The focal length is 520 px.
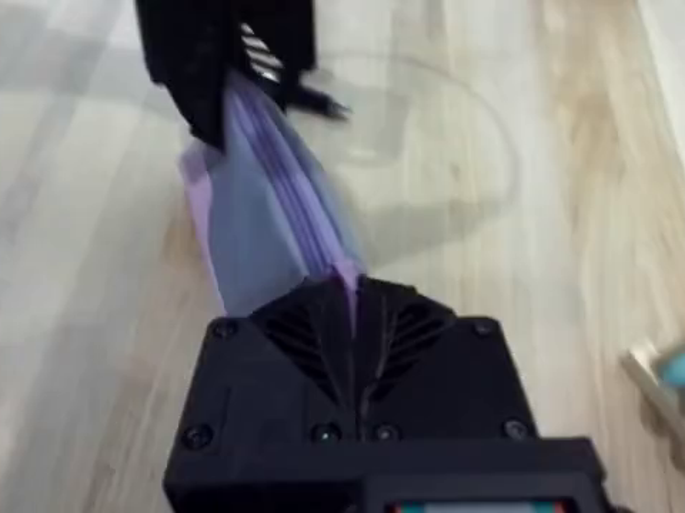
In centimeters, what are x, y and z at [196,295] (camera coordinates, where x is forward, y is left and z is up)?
(32.4, 9.0, -2.4)

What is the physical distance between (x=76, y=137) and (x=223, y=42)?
17.9 cm

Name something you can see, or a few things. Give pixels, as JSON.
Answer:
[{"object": "bag", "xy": [266, 214]}]

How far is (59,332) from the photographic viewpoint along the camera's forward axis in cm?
30.9

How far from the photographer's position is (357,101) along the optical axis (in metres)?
0.41

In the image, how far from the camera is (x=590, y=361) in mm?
316

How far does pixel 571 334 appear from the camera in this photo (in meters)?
0.32

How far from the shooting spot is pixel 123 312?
31.7cm

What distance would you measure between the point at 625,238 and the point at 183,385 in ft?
1.00

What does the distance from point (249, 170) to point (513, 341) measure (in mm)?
192

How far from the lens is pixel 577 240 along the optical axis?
0.36 metres

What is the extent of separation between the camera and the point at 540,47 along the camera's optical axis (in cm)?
44.5

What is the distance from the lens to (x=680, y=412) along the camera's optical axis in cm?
28.8

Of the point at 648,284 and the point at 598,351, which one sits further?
the point at 648,284

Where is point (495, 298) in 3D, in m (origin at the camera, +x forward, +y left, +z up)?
(0.333, -0.098, -0.027)

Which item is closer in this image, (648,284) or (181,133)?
(648,284)

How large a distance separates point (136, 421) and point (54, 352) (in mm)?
65

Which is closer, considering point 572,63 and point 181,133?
point 181,133
